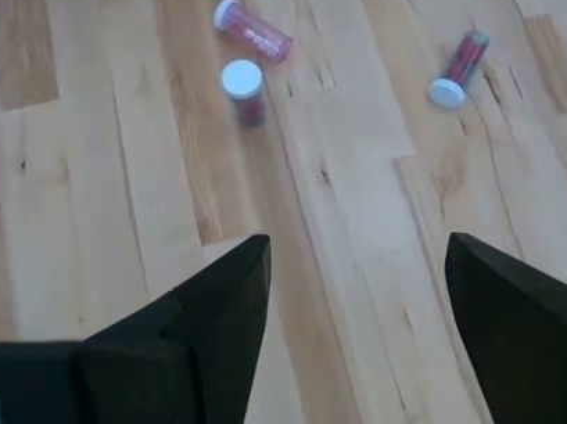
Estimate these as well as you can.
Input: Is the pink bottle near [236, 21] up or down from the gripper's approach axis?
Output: It's up in the gripper's frame.
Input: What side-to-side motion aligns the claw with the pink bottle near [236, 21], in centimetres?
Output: 7.8 cm to the left.
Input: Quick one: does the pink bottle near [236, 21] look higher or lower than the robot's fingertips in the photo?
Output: In the photo, the pink bottle near [236, 21] appears higher than the robot's fingertips.
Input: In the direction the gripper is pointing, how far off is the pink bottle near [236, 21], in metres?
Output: 0.288 m along the approach axis.
